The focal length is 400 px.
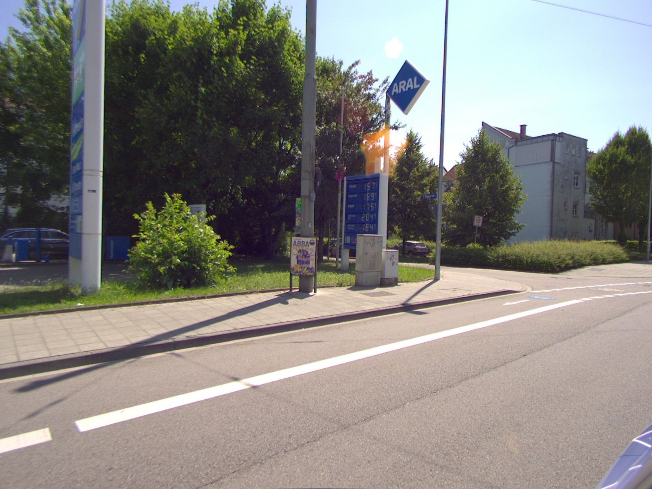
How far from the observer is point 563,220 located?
3868 cm

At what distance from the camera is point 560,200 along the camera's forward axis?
38423 mm

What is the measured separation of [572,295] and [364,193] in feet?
23.2

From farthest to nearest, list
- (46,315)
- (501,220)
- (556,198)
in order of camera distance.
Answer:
1. (556,198)
2. (501,220)
3. (46,315)

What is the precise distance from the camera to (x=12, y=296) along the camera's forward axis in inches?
290

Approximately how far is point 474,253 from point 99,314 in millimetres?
22080

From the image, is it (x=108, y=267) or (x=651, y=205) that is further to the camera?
(x=651, y=205)

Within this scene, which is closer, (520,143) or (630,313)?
(630,313)

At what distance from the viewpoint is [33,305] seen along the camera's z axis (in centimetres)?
673

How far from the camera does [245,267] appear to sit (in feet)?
46.6

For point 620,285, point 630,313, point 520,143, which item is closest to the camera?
point 630,313

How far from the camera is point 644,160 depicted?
3169 cm

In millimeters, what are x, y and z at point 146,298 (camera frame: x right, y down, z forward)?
(-3448, 990, 7714)

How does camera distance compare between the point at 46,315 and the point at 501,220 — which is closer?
the point at 46,315

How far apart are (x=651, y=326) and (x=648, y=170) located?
106 feet

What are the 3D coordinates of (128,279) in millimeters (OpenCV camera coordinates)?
(-5003, 845, 10204)

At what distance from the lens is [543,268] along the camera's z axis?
21542 millimetres

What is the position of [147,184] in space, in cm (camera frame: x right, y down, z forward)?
(-723, -234, 1624)

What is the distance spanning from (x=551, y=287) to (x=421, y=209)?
66.9 feet

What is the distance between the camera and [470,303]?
983 cm

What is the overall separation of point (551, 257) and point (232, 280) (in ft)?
59.5

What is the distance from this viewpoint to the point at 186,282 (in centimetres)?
940

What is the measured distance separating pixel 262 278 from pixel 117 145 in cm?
800
